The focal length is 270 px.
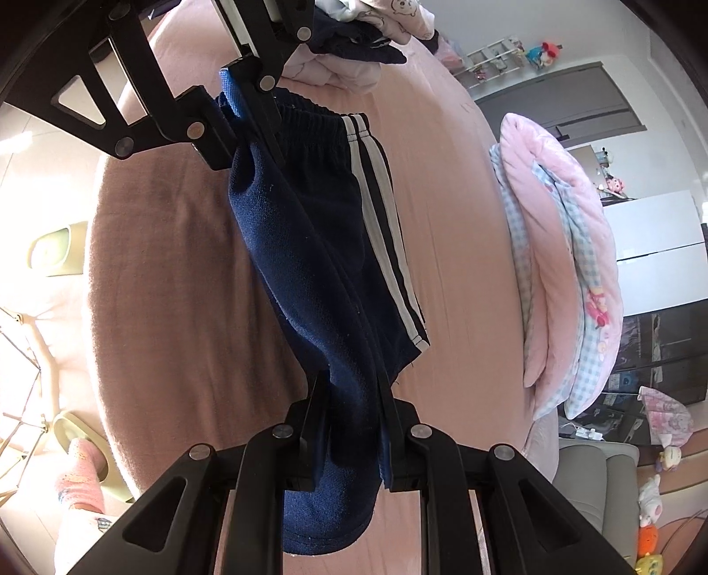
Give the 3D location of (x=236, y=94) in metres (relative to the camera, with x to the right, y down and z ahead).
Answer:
(-0.044, -0.079, 0.071)

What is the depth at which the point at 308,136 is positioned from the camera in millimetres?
167

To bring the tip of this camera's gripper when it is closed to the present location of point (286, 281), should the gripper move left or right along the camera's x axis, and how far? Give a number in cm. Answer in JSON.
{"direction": "left", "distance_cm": 2.5}

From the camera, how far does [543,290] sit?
61.8 centimetres

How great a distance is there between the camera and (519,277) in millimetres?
703

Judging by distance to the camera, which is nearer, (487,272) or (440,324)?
(440,324)

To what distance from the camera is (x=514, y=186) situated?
66.0cm

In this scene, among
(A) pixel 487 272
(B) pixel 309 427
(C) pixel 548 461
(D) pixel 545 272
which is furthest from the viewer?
(C) pixel 548 461

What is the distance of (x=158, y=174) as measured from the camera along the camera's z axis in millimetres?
121

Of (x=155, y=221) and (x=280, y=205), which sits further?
(x=155, y=221)

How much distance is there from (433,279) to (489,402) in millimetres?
267

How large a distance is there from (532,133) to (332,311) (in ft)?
2.952

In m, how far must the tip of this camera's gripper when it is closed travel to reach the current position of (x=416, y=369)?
0.162

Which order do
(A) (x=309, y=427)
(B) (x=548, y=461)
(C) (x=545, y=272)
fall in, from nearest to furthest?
(A) (x=309, y=427)
(C) (x=545, y=272)
(B) (x=548, y=461)

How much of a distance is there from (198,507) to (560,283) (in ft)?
2.558

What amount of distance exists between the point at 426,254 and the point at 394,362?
167mm

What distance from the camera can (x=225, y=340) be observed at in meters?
0.146

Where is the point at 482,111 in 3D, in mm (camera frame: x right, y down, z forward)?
(1315, -2005, 2014)

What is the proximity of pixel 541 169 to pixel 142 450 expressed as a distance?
999 mm

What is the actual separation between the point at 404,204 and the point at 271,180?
0.250 m

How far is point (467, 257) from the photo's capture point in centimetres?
42.6

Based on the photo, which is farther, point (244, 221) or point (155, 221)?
point (155, 221)

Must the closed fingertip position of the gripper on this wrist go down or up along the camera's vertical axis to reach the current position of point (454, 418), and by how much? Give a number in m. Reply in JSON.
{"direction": "down", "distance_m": 0.112}

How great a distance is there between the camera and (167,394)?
0.115m

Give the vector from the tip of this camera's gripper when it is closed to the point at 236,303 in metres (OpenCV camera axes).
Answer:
(-0.072, -0.039, 0.025)

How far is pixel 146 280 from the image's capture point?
116 millimetres

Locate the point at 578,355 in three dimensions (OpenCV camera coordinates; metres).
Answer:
(0.633, 0.138, 0.564)
